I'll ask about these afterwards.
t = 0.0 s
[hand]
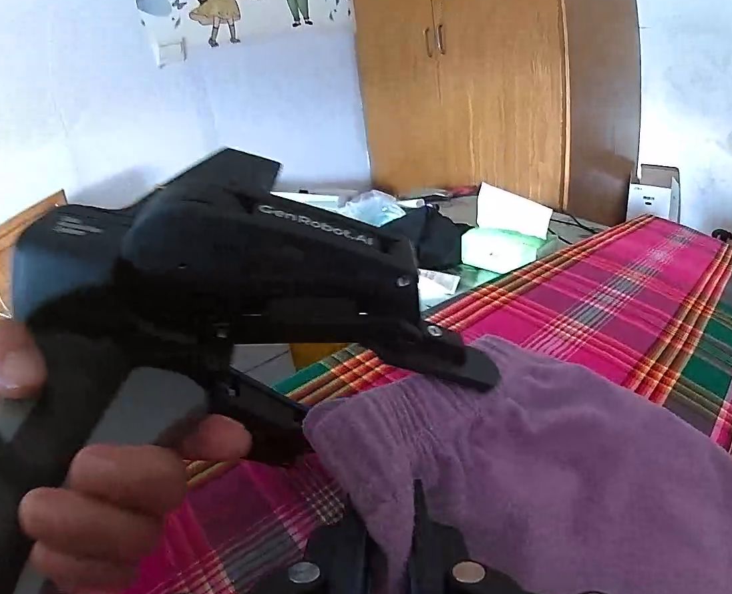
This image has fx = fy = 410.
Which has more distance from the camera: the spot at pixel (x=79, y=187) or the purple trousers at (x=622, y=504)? the spot at pixel (x=79, y=187)
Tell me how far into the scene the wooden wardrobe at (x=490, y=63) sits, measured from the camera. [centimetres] 93.2 centimetres
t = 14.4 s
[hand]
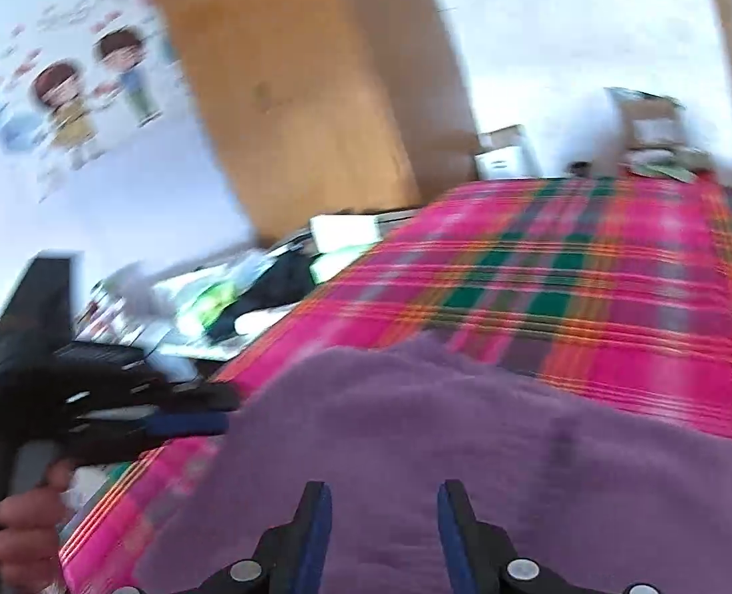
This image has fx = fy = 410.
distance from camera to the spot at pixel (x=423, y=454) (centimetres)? 17.9 centimetres
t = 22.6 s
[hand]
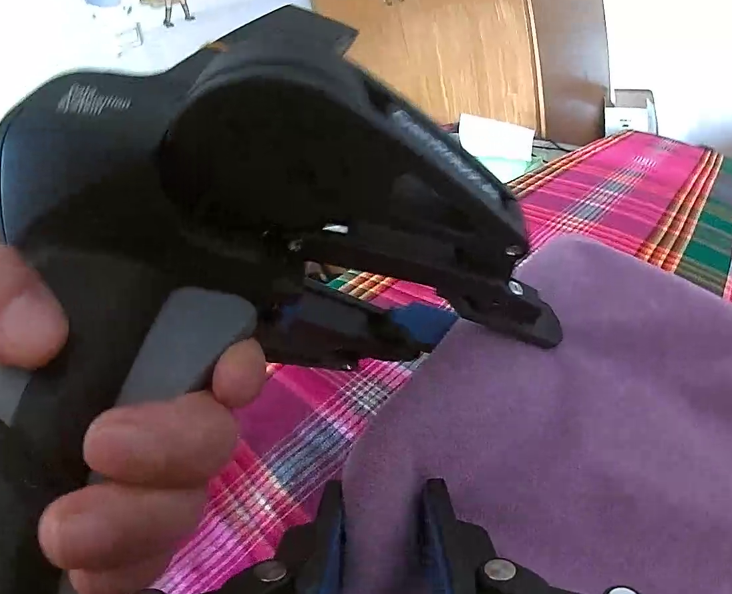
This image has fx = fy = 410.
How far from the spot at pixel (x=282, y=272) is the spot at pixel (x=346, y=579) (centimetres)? 8.0 centimetres
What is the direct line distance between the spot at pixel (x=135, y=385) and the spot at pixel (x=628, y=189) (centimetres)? 37.1 centimetres
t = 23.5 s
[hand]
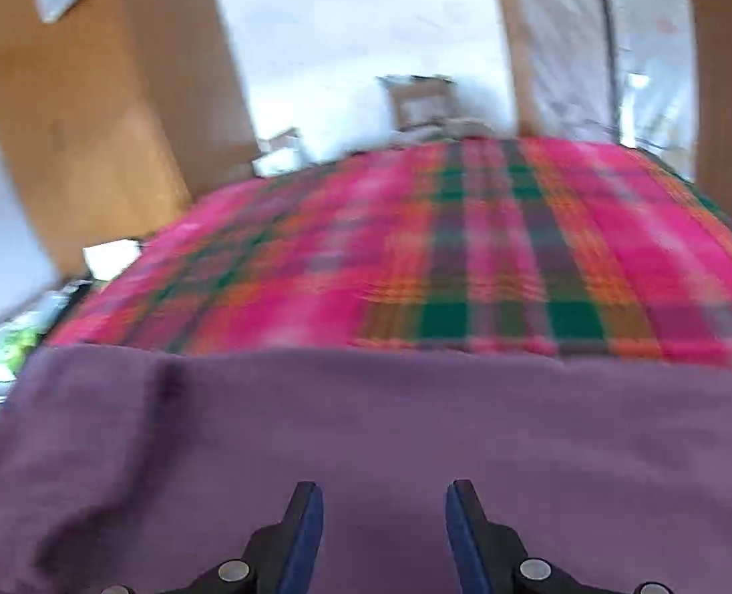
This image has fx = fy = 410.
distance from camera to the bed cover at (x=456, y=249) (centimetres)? 30.2 centimetres
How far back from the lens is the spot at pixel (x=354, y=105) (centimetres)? 137.6 centimetres
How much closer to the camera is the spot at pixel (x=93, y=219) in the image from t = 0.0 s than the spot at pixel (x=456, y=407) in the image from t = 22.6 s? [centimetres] 2.6 centimetres
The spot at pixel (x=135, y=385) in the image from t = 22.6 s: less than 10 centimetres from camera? yep
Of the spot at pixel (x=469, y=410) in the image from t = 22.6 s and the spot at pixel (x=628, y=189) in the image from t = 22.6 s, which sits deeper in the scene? the spot at pixel (x=628, y=189) in the image from t = 22.6 s
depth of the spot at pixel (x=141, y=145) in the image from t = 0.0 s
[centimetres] 106.3 centimetres
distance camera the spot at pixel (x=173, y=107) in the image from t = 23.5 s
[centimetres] 104.2 centimetres
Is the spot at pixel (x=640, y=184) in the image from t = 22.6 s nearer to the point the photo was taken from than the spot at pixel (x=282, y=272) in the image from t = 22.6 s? nope
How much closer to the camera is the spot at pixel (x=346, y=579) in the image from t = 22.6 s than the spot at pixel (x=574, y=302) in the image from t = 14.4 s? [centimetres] 18.1 centimetres
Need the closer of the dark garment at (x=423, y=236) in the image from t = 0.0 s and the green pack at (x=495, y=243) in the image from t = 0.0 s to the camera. the green pack
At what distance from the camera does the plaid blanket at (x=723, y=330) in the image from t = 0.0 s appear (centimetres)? 24.4 centimetres
